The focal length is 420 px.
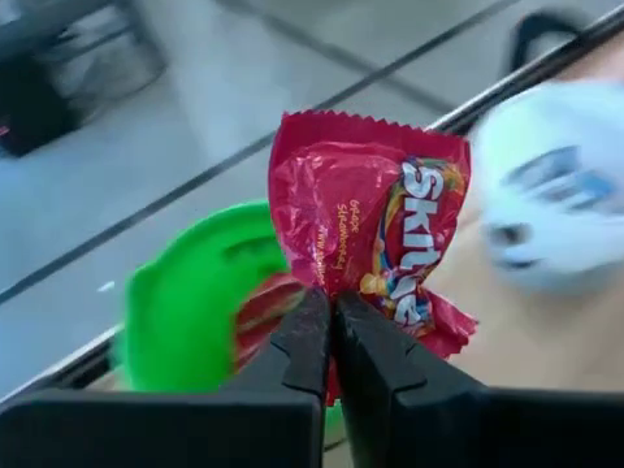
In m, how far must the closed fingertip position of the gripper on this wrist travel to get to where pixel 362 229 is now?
0.022

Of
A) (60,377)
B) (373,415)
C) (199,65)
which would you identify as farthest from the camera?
(199,65)

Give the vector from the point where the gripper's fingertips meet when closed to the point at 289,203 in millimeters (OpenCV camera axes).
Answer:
(-12, -29, 8)

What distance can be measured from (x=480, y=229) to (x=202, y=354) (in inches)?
11.22

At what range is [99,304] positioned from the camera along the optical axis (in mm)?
1586

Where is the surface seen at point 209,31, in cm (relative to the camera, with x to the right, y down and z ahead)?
(-75.1, -148.4, 305.9)

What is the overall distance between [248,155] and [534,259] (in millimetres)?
1796

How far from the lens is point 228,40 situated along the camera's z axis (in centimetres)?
290.4

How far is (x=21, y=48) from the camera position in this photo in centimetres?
211.7

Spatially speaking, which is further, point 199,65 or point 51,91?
point 199,65

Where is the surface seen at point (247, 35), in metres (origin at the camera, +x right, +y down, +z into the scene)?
(-0.448, -1.373, 2.902)

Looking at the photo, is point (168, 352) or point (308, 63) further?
point (308, 63)

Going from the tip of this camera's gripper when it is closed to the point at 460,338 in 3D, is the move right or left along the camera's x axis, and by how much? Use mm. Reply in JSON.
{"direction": "right", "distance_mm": 38}

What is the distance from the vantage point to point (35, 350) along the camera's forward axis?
1.502 m

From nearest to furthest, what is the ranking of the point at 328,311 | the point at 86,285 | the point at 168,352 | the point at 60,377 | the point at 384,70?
1. the point at 328,311
2. the point at 168,352
3. the point at 60,377
4. the point at 86,285
5. the point at 384,70

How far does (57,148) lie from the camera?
2407 millimetres

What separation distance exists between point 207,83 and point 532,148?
8.172 ft

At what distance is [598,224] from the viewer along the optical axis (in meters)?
0.264

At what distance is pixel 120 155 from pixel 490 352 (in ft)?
7.531

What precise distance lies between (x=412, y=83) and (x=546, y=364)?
2.010 m

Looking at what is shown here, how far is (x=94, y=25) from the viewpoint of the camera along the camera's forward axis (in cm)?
295.4

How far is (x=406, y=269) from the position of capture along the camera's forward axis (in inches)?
4.54

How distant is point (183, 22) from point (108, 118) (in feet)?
4.114

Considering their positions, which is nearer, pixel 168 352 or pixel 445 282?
pixel 168 352

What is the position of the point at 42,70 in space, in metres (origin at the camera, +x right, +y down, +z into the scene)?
(-1.473, -0.891, 2.223)

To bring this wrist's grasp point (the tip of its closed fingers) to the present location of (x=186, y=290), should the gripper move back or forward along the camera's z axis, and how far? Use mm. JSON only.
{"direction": "forward", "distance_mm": 188}

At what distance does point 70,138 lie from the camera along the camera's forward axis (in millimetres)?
2459
